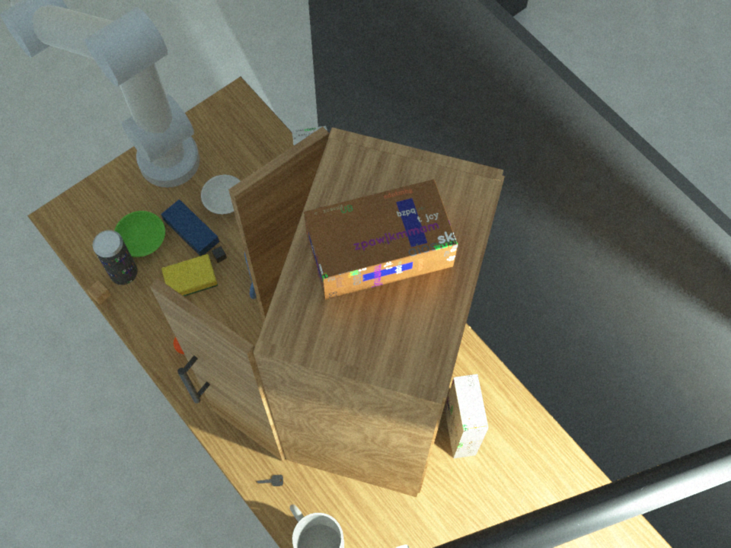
the box at (x=189, y=227) observed depth (meters) ... 1.87
range to the block at (x=98, y=292) (meters) ... 1.81
farther from viewpoint pixel (x=98, y=406) vs the mug at (x=316, y=530) ... pixel (x=98, y=406)
